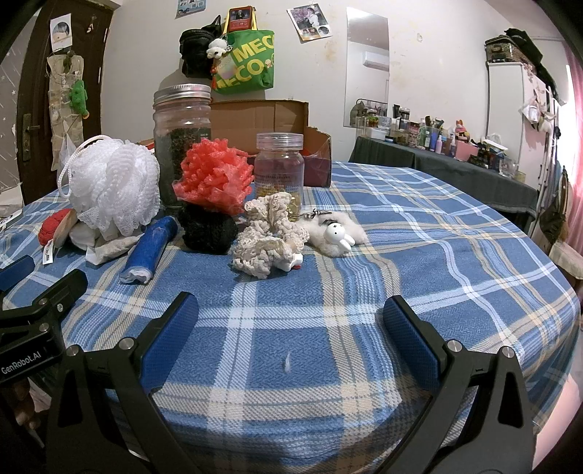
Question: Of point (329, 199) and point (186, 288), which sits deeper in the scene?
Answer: point (329, 199)

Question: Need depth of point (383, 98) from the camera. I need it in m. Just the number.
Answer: 1.167

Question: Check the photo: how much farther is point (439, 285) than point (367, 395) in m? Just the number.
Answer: 0.056

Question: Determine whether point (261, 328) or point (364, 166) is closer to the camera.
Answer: point (261, 328)

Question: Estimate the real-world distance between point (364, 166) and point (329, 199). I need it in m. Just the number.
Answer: 0.287

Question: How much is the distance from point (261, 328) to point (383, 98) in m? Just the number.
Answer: 1.529

